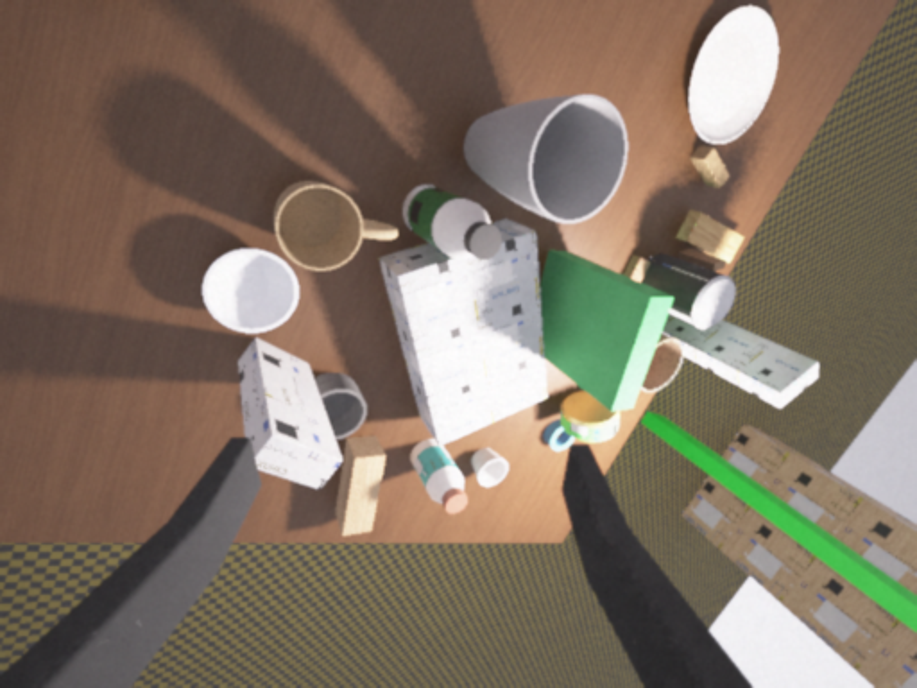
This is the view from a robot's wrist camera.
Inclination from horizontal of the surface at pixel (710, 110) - 1°
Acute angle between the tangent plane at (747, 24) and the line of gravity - 66°
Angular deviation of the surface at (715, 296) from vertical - 89°
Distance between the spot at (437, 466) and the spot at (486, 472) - 133 millimetres
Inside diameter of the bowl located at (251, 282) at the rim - 74 millimetres
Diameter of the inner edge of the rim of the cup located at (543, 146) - 92 millimetres
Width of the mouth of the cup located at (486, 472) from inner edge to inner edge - 43 millimetres
